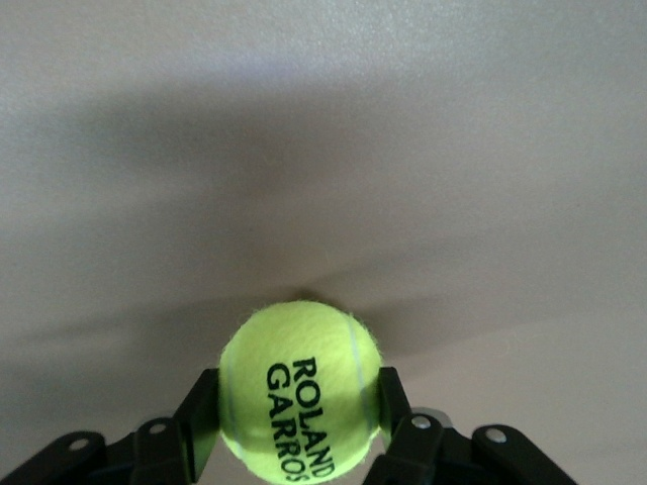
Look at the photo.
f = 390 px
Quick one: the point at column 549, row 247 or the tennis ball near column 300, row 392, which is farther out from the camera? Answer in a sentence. The point at column 549, row 247 is the more distant one.
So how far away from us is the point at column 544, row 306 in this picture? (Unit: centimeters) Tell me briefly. 18.9 cm from the camera.
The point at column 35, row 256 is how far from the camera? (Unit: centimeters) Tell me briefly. 16.3 cm or so.
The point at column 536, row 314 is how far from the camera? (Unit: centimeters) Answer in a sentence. The camera is 19.1 cm from the point at column 536, row 314.
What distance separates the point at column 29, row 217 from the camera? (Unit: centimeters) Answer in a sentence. I'd say 15.7 cm.
